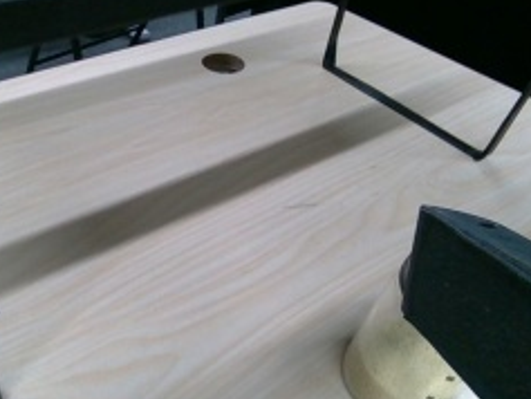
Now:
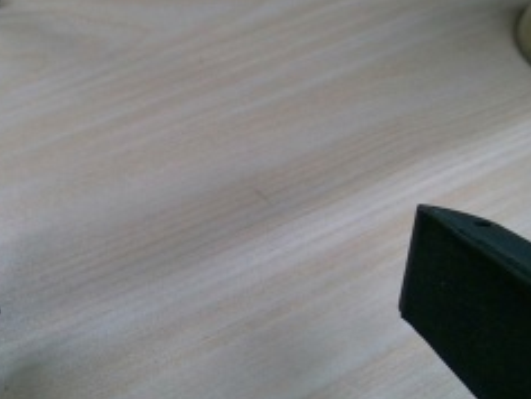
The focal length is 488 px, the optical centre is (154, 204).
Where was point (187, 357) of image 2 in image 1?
out of view
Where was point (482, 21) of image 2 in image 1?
[322, 356]
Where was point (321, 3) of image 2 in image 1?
[213, 359]
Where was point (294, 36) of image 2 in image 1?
[194, 396]
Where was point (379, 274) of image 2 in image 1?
out of view
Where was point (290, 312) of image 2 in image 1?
out of view
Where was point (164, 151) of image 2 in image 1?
out of view
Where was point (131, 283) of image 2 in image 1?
out of view
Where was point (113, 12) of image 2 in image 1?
[75, 393]
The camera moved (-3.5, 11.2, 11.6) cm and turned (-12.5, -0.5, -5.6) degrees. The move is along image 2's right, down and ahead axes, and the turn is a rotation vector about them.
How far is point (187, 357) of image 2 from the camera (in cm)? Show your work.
In image 1: out of view, so can't triangulate
Depth: about 11.6 cm
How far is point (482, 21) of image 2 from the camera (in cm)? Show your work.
In image 1: (322, 356)
Lens distortion: small
With the camera's turn undone = (322, 356) rotated by (12.5, 0.5, 5.6) degrees = (309, 260)
Disparity in y = 260 - 21 = 239 px
Pixels from centre = 260 - 204 = 56 px
Depth = (focal length * move down - pixels from centre * move ahead) / disparity = (488 * 11.2 - 56 * 11.6) / 239 = (5465.6 - 649.6) / 239 = 4816 / 239 = 20.2 cm
